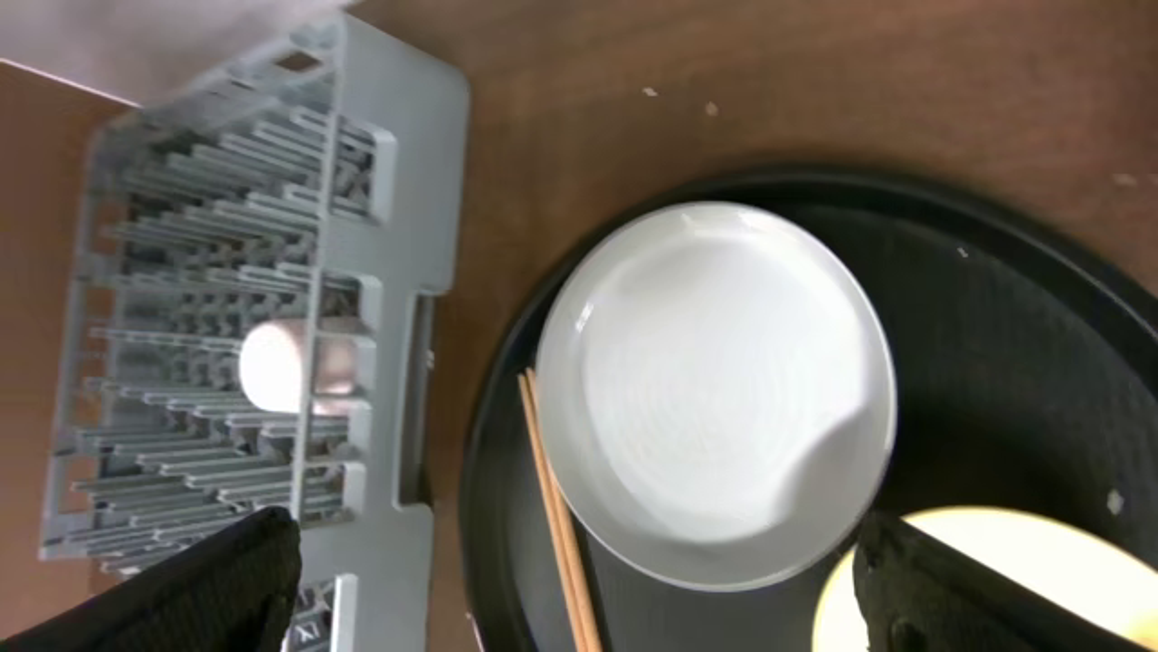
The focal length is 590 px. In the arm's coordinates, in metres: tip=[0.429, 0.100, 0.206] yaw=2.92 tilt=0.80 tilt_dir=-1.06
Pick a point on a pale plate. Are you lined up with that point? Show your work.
Pale plate: pixel (717, 395)
Spot straight below the gripper: (834, 452)
Gap right in the image ≈ -0.055 m
Gap up in the image ≈ 0.026 m
Image right, in the arm's axes = (cos(yaw), sin(yaw)) = (cos(2.92), sin(2.92)) = (-0.976, 0.220)
Image up, in the arm's axes = (-sin(yaw), cos(yaw)) = (-0.220, -0.976)
Move = gap right · image right + gap up · image up = -0.055 · (-0.976, 0.220) + 0.026 · (-0.220, -0.976) = (0.048, -0.037) m
Target = tip + move = (0.429, 0.100) + (0.048, -0.037) = (0.477, 0.063) m
Distance to move = √(0.048² + (-0.037)²) = 0.061 m
Lined up (within 0.02 m)? 0.061 ≥ 0.02, so no
